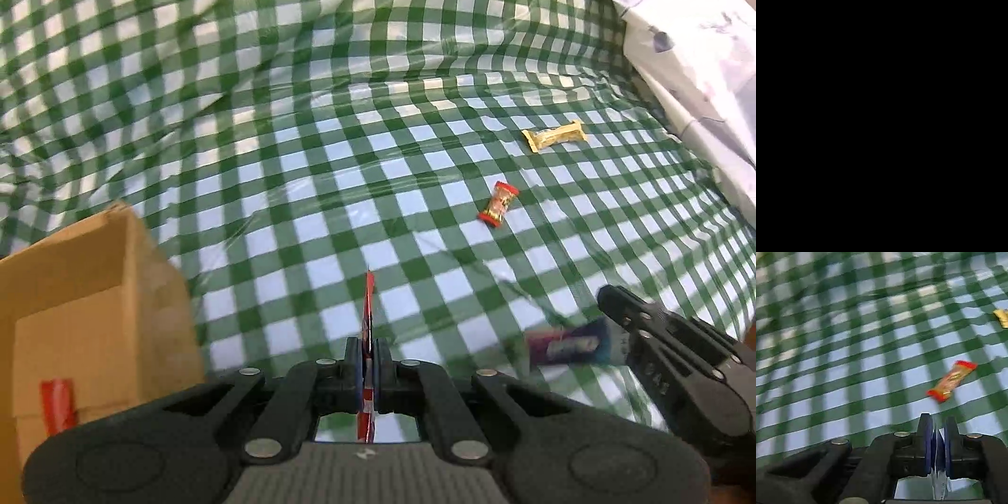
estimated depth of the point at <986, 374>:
347mm
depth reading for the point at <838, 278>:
542mm
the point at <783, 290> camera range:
541mm
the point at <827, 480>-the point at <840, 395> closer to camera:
the point at <827, 480>
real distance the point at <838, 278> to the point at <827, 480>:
523mm
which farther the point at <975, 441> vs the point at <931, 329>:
the point at <931, 329>
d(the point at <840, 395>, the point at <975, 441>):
329mm
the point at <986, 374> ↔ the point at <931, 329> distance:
142mm
